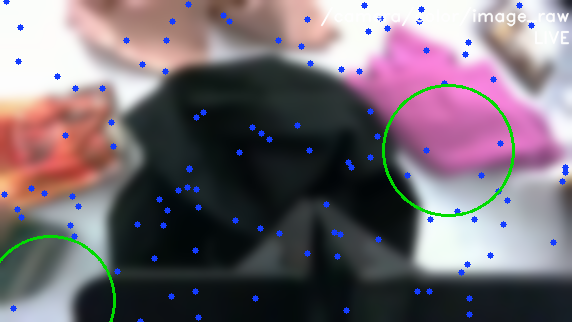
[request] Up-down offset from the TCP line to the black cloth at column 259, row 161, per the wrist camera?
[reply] 0.2cm up in the wrist view.
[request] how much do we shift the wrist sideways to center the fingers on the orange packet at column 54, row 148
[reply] 15.9cm to the left.
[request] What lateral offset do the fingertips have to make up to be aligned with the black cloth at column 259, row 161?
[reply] Around 2.6cm to the left.
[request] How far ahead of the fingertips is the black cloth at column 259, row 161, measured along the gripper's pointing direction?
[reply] 5.4cm.
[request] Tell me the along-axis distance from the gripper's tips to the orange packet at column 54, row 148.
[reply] 7.7cm forward.
